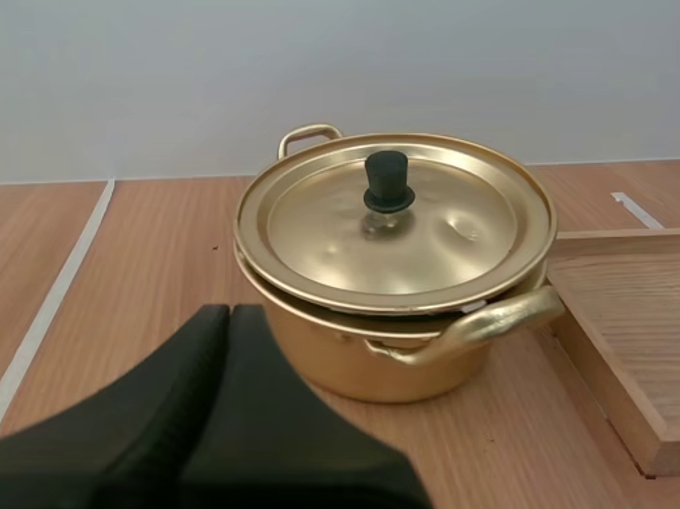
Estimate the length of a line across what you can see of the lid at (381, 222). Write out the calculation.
Actual size: about 16.6 cm
Opposite edges: (238, 210), (552, 237)
Apparent size = sqrt((552 - 238)^2 + (237 - 210)^2) = 315 px
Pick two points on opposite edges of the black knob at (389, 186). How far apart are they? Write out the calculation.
Actual size: about 3.3 cm
Opposite edges: (389, 151), (389, 213)
Apparent size = 213 - 151 = 62 px
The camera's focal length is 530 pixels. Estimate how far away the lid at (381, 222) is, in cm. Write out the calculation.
Depth = focal length * actual size / apparent size = 530 * 16.6 / 315 = 27.9 cm
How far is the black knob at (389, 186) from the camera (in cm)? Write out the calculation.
Depth = focal length * actual size / apparent size = 530 * 3.3 / 62 = 28.2 cm
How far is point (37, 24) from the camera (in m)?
0.427
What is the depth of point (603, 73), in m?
0.458
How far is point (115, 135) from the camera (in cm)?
47.9
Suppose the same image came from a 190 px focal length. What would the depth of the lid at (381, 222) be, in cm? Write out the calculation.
Depth = focal length * actual size / apparent size = 190 * 16.6 / 315 = 10.0 cm
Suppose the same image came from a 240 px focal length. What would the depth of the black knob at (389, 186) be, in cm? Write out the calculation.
Depth = focal length * actual size / apparent size = 240 * 3.3 / 62 = 12.8 cm
